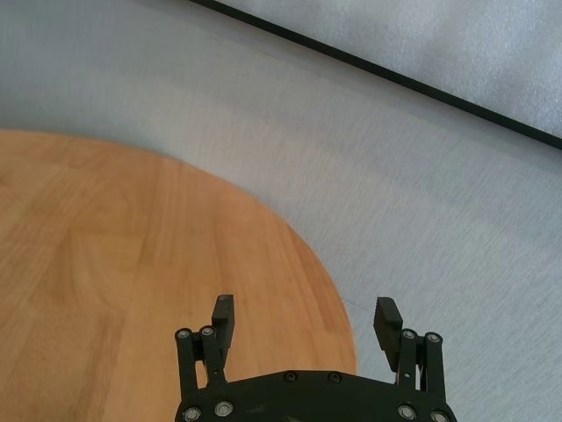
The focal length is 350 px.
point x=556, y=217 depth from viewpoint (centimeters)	46.7
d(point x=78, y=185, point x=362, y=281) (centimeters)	44.8
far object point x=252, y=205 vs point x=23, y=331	point x=252, y=205
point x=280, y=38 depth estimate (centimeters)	47.6
